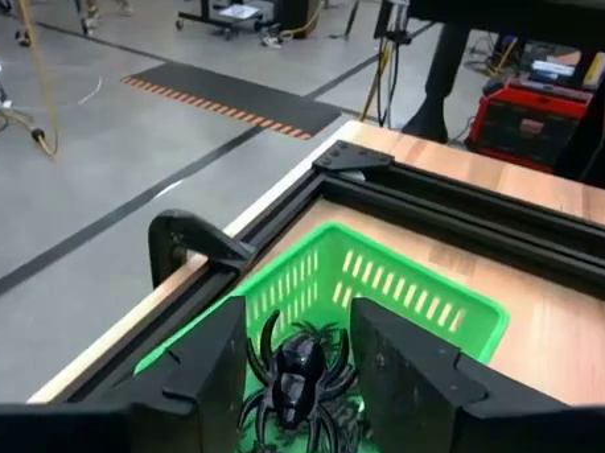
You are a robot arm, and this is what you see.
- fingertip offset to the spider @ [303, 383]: 1 centimeter to the right; 9 centimeters down; 9 centimeters forward
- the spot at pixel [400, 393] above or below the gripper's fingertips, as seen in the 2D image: below
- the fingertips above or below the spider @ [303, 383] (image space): above
